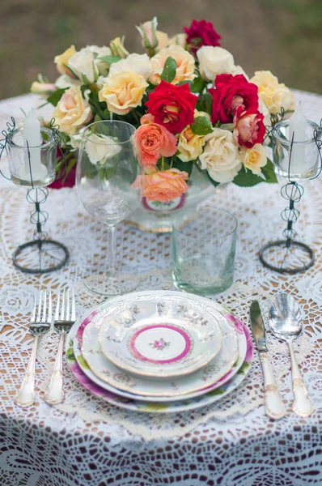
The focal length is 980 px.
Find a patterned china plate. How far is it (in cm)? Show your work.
Pixel: (159, 406)
Edges: (74, 375), (242, 380)
Size in the image = √((242 − 74)² + (380 − 375)²) = 168 px
True size ≈ 21.4 cm
Depth = focal length × true size ÷ size in the image = 980 × 21.4 ÷ 168 = 124.8 cm
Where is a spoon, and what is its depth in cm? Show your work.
Pixel: (290, 333)
Edges: (281, 292), (304, 415)
Size in the image = √((304 − 281)² + (415 − 292)²) = 125 px
True size ≈ 17.8 cm
Depth = focal length × true size ÷ size in the image = 980 × 17.8 ÷ 125 = 139.6 cm
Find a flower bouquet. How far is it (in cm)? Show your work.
Pixel: (172, 110)
Edges: (39, 78), (269, 134)
Size in the image = √((269 − 39)² + (134 − 78)²) = 237 px
True size ≈ 36.8 cm
Depth = focal length × true size ÷ size in the image = 980 × 36.8 ÷ 237 = 152.2 cm
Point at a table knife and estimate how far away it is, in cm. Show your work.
Pixel: (266, 365)
Edges: (253, 301), (277, 418)
Size in the image = √((277 − 253)² + (418 − 301)²) = 119 px
True size ≈ 15.5 cm
Depth = focal length × true size ÷ size in the image = 980 × 15.5 ÷ 119 = 127.6 cm
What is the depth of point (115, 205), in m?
1.480
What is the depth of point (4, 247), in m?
1.616
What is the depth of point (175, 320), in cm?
135.6
